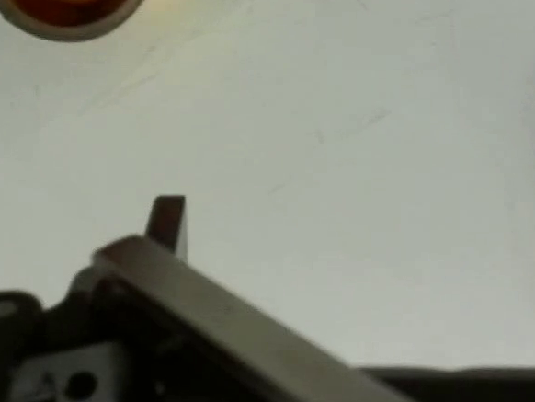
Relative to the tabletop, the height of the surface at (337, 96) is 0 centimeters.
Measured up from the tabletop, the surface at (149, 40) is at 0 centimeters.
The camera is 30 centimeters above the tabletop.
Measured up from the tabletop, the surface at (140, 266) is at 20 centimeters.
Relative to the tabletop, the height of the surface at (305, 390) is 23 centimeters.
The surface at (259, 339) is 22 centimeters above the tabletop.
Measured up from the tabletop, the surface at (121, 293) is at 21 centimeters.
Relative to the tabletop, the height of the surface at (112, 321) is 21 centimeters.
